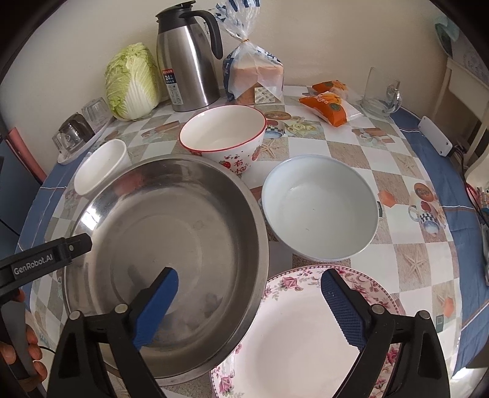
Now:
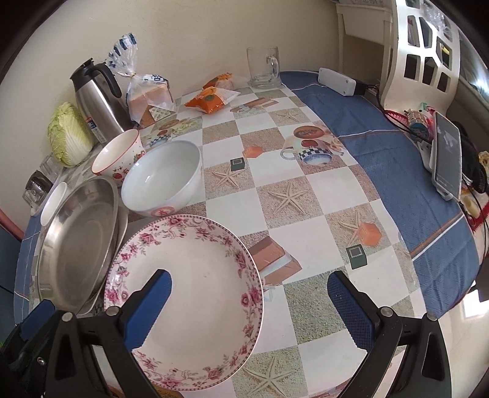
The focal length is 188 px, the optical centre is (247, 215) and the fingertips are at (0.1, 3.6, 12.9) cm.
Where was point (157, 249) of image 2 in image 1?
[295, 295]
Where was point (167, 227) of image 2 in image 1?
[320, 275]
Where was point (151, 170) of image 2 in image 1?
[292, 182]
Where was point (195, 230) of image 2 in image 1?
[351, 286]
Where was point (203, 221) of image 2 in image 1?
[367, 280]
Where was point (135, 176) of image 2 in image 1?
[274, 182]
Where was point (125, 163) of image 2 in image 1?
[244, 154]
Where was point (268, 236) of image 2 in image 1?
[398, 299]
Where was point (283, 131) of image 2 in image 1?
[406, 183]
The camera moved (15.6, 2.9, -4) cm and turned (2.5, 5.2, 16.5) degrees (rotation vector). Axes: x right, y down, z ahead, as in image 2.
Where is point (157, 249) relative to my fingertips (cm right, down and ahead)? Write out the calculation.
Same point in image 1: (295, 295)
Lens distortion: too large to triangulate
Depth ≈ 19.9 cm
Right of the camera ≈ -10.5 cm
Down from the camera ≈ 3.9 cm
From the fingertips = (right, down, depth) - fingertips = (-10.5, 3.9, 19.9) - (0.1, 3.6, 12.9) = (-10.6, 0.3, 7.0) cm
Between the fingers? no
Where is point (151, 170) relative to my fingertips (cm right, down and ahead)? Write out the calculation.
Same point in image 1: (292, 182)
Lens distortion: too large to triangulate
Depth ≈ 23.7 cm
Right of the camera ≈ -13.7 cm
Down from the camera ≈ -6.5 cm
From the fingertips = (right, down, depth) - fingertips = (-13.7, -6.5, 23.7) - (0.1, 3.6, 12.9) = (-13.8, -10.1, 10.8) cm
Between the fingers? no
